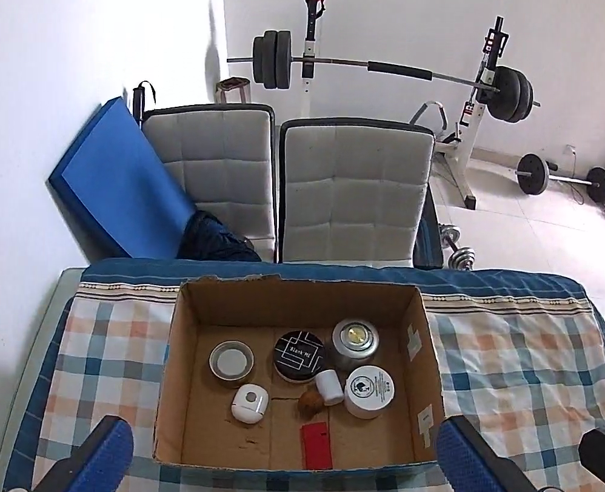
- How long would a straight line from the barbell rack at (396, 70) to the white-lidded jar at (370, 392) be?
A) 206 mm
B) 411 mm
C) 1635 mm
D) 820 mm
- C) 1635 mm
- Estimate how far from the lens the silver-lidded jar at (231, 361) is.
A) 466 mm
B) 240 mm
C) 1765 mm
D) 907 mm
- A) 466 mm
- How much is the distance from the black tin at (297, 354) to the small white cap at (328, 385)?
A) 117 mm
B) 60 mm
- B) 60 mm
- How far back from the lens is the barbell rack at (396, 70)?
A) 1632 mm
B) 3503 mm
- A) 1632 mm
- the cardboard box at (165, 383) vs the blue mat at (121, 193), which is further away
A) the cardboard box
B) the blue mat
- B) the blue mat
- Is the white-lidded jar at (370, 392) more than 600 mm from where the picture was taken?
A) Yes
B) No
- B) No
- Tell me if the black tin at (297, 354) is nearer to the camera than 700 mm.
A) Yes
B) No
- A) Yes
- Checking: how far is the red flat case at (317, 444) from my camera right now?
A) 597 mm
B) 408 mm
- B) 408 mm
